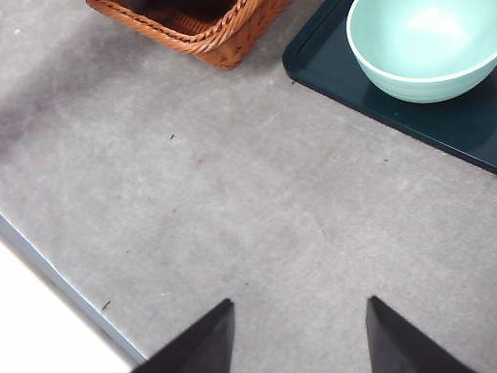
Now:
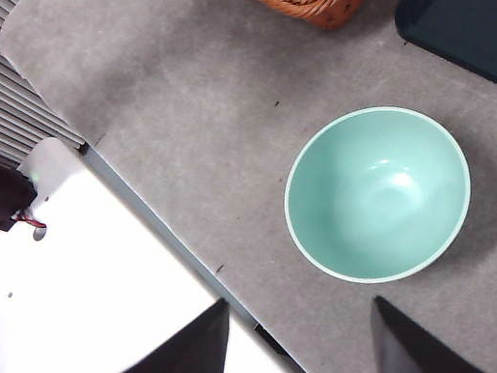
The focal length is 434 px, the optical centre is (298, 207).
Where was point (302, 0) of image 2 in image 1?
[191, 38]
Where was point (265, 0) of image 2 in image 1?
[157, 37]
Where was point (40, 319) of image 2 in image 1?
out of view
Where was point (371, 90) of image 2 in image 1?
[262, 124]
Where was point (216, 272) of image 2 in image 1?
[102, 310]
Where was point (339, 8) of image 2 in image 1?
[230, 49]
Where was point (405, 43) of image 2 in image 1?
[293, 82]
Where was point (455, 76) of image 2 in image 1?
[337, 112]
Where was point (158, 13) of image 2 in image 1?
[53, 50]
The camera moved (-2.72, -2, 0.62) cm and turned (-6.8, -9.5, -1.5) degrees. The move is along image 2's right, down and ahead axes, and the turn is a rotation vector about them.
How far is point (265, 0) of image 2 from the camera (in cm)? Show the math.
In image 1: (157, 37)
Lens distortion: small
With the camera's turn undone = (157, 37) rotated by (6.8, 9.5, 1.5) degrees = (233, -20)
Parallax in x = 233 - 265 = -32 px
Pixels from centre = 233 - 298 = -65 px
Depth = (focal length * move right - pixels from centre * move ahead) / parallax = (434 * (-2.72) - (-65) * 0.62) / (-32) = (-1180.48 - (-40.3)) / (-32) = -1140.18 / (-32) = 35.6 cm
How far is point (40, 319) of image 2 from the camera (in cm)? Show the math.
In image 1: out of view, so can't triangulate
Estimated depth ~ 42.8 cm
